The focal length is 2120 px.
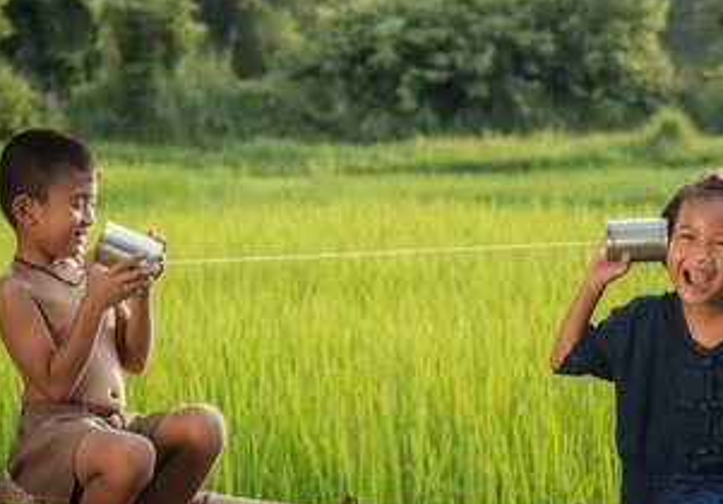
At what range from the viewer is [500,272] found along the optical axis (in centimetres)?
729

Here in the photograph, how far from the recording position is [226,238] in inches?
337

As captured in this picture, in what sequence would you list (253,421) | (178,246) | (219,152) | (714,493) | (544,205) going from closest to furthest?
(714,493) < (253,421) < (178,246) < (544,205) < (219,152)

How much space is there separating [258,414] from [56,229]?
229 centimetres

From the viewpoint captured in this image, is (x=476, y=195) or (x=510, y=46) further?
(x=510, y=46)

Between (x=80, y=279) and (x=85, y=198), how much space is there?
13 cm

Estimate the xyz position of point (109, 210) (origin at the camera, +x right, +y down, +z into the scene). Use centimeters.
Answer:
(-125, -21, 1057)

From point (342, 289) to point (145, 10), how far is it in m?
8.54

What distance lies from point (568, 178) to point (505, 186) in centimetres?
52

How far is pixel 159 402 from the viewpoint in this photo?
5.50 m

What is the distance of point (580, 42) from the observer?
15.5 meters

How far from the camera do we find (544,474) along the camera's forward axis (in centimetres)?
426

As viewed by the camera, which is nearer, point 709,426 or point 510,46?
point 709,426

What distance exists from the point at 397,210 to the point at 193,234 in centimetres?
111

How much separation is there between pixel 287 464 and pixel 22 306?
1.97m

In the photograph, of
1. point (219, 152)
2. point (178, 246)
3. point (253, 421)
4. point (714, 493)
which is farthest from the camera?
point (219, 152)

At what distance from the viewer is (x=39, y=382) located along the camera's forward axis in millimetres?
2773

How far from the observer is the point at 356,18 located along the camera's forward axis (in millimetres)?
15625

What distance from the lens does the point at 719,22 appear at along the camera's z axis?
16885mm

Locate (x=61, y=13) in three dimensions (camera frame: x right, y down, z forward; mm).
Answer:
(-2314, -1842, 16431)

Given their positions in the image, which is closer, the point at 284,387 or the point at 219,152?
the point at 284,387

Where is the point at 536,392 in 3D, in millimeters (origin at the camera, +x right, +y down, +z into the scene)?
(403, 323, 4879)

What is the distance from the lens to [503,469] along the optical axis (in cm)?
427
